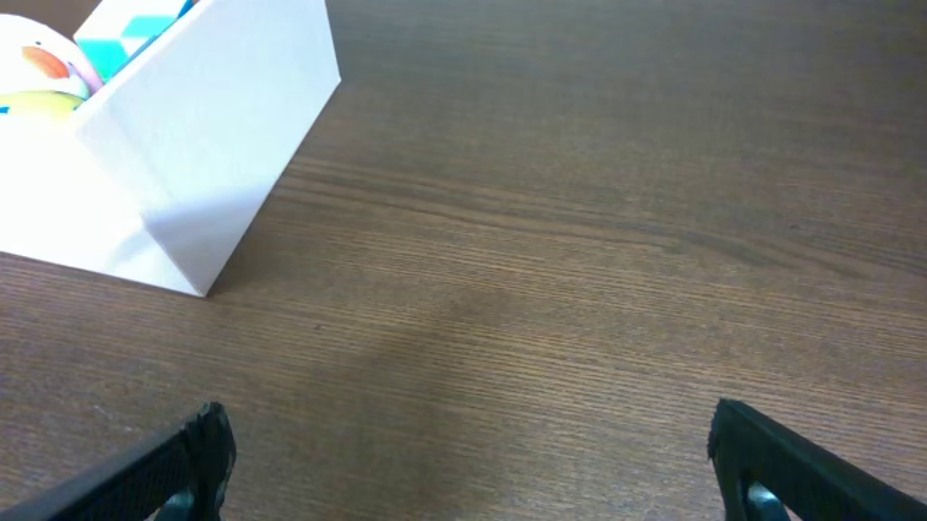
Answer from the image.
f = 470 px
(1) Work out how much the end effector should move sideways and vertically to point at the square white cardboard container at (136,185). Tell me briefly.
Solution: Slide 4.7 inches left and 0.9 inches up.
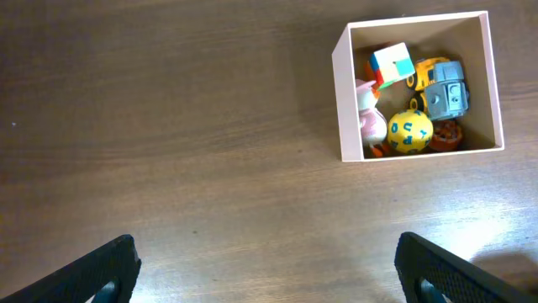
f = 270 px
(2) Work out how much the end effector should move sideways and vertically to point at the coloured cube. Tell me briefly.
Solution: Slide 7.1 inches right and 0.3 inches up.
